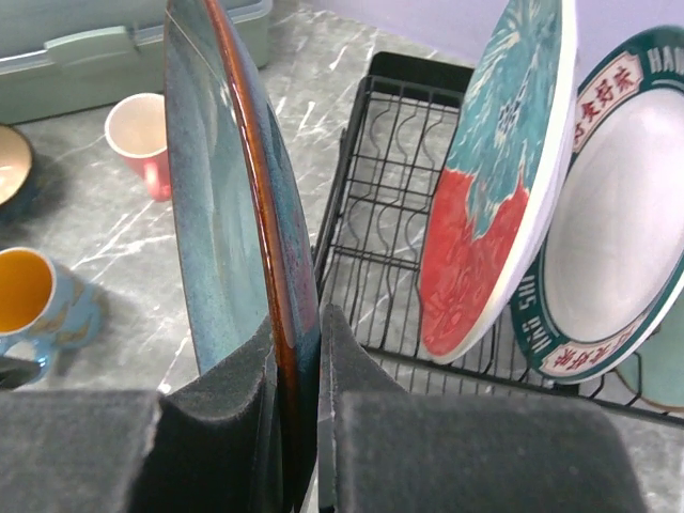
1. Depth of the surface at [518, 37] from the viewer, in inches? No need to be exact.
approximately 11 in
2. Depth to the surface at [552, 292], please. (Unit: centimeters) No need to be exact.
approximately 32 cm
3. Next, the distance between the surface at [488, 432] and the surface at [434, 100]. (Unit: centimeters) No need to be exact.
approximately 65 cm
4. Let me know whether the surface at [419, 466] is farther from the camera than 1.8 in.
no
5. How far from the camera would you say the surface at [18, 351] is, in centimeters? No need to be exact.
approximately 49 cm
